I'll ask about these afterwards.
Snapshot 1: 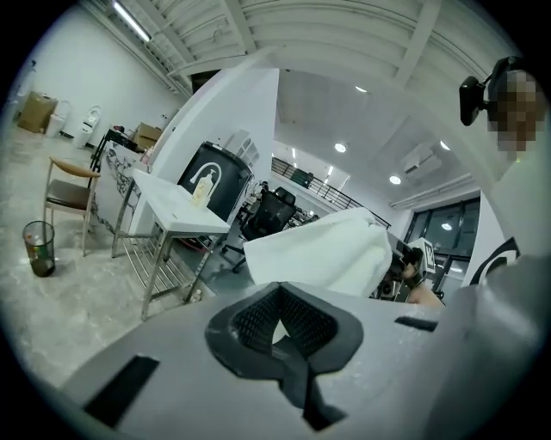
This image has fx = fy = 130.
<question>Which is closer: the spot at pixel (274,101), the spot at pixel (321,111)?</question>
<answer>the spot at pixel (274,101)</answer>
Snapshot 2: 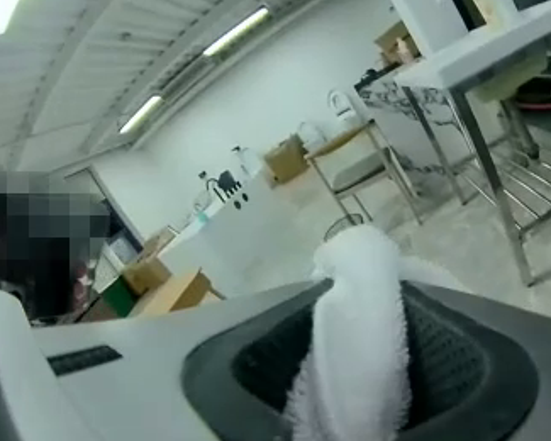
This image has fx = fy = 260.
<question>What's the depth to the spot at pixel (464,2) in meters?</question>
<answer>0.75 metres</answer>
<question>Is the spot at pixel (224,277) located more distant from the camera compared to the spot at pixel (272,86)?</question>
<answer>no</answer>
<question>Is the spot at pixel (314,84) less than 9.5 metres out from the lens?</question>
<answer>yes</answer>
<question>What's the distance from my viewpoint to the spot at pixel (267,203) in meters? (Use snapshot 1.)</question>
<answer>1.82 metres</answer>
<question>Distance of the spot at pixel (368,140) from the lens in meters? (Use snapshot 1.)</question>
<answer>4.23 metres</answer>
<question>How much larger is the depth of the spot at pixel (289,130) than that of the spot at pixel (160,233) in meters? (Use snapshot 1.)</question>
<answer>5.26 metres</answer>
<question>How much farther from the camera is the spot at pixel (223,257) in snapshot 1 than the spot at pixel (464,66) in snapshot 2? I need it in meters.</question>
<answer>1.08 metres</answer>
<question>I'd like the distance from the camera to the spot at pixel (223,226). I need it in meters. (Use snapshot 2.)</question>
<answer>2.66 metres</answer>
